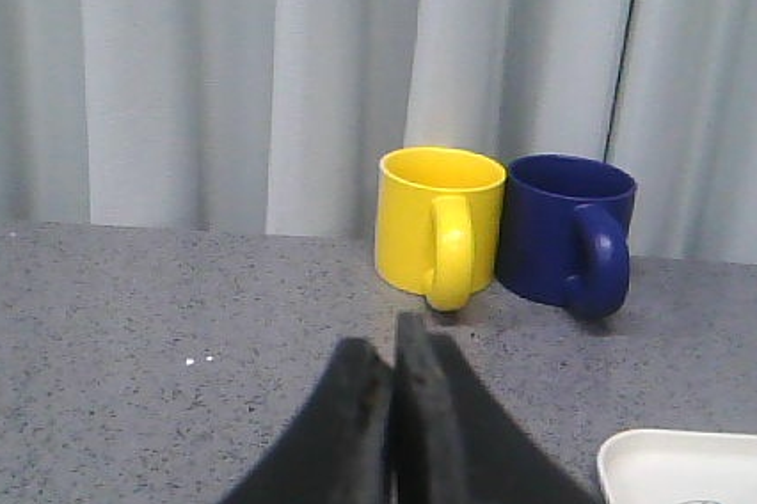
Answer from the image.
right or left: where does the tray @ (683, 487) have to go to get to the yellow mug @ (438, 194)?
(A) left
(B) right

A

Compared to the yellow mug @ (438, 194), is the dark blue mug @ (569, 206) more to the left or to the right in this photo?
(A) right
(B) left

A

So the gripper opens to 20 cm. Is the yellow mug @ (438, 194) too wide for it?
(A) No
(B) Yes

A

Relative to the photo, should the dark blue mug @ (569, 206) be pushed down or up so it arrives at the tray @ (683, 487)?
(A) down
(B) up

A

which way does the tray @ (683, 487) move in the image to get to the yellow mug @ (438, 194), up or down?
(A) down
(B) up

B

